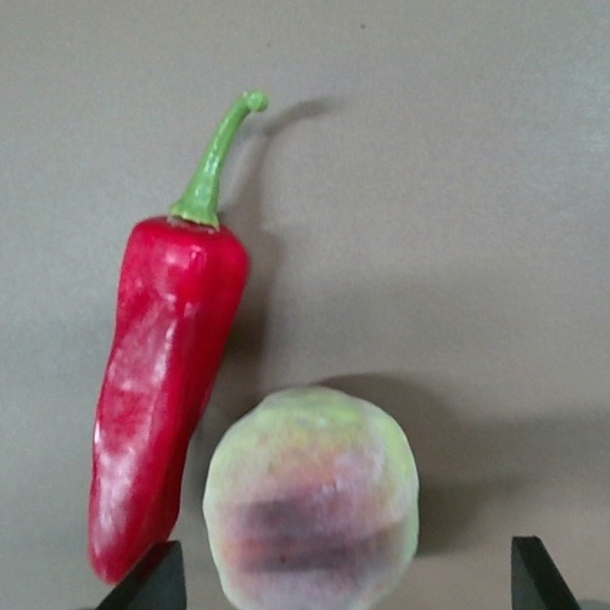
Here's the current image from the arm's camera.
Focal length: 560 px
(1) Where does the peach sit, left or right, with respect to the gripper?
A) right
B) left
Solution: B
